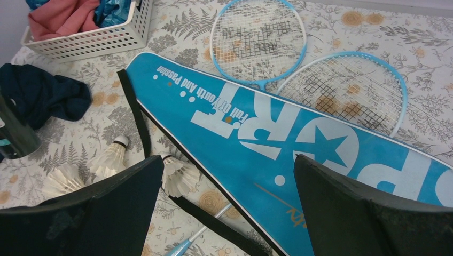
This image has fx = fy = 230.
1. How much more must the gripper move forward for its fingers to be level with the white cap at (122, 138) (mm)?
Approximately 196 mm
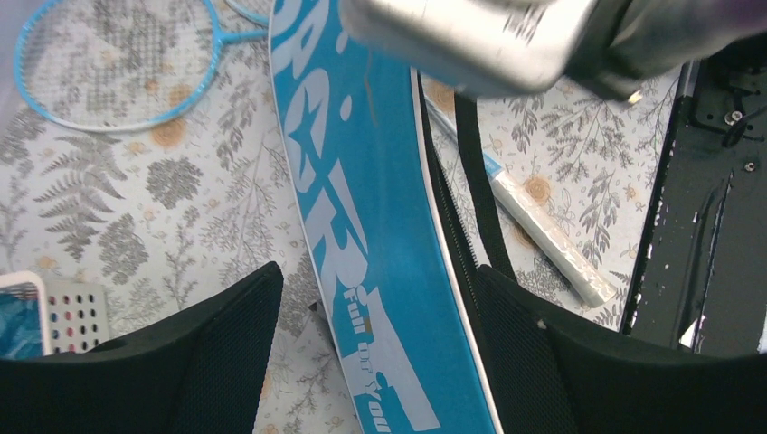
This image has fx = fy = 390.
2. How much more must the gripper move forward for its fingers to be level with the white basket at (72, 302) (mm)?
Approximately 91 mm
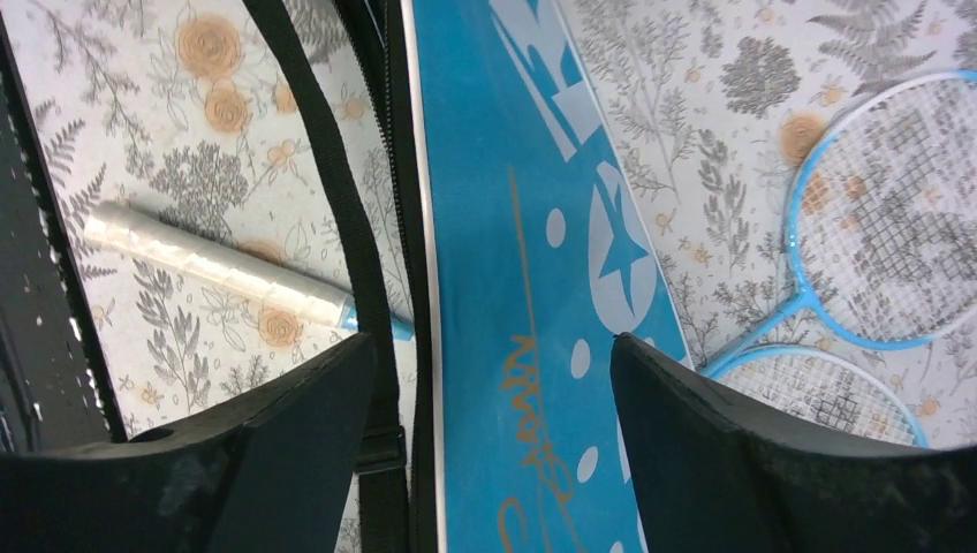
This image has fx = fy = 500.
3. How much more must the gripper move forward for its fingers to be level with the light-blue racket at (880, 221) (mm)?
Approximately 203 mm
